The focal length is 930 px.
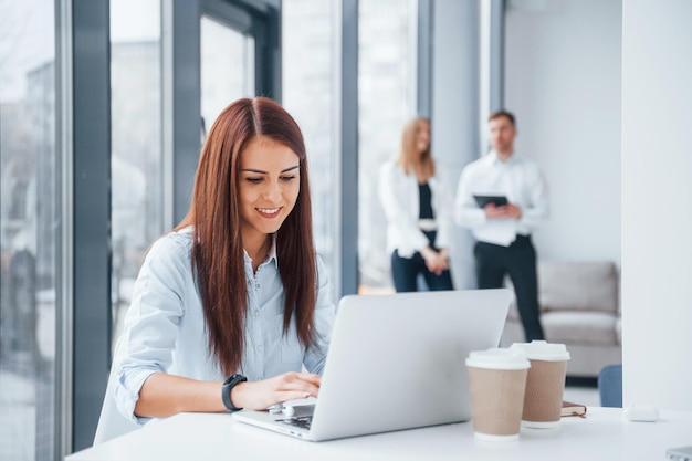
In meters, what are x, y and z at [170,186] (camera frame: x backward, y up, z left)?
(-3.44, 0.16, 0.65)

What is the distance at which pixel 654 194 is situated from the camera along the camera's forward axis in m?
2.10

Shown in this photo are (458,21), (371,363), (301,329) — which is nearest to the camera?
(371,363)

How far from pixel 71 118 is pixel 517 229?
3.47 meters

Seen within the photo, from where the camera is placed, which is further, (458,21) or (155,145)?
(458,21)

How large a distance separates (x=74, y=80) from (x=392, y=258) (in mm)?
3210

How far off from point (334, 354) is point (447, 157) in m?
6.01

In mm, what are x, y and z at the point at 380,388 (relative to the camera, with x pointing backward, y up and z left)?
(-1393, -238, -52)

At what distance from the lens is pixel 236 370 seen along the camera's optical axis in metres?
1.85

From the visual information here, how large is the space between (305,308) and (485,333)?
555 millimetres

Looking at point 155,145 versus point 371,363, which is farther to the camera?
point 155,145

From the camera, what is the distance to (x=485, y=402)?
1358 millimetres

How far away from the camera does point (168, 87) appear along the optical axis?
342 cm

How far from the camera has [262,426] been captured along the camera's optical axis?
1432mm

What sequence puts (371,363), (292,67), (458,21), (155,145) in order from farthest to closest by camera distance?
1. (458,21)
2. (292,67)
3. (155,145)
4. (371,363)

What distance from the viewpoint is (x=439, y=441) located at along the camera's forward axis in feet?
4.56

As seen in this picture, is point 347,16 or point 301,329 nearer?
point 301,329

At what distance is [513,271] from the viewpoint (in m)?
5.66

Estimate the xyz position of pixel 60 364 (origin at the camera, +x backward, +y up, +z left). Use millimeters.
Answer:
(-2809, -406, 868)

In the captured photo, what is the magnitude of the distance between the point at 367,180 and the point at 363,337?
4967 mm

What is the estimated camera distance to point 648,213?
6.91 feet

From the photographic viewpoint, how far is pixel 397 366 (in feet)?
4.60

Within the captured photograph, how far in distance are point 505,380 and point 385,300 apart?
209 millimetres
